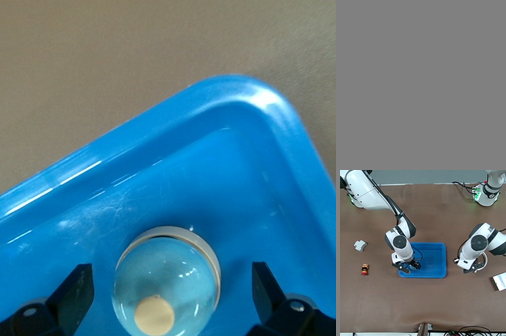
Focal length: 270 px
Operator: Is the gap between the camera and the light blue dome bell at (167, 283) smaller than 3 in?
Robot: No.
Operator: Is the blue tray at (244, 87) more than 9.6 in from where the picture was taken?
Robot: No.
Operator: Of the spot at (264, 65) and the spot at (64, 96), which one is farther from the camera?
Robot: spot at (64, 96)
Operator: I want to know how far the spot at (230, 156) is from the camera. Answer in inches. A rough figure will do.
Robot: 6
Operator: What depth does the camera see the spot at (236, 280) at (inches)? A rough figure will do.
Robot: 7
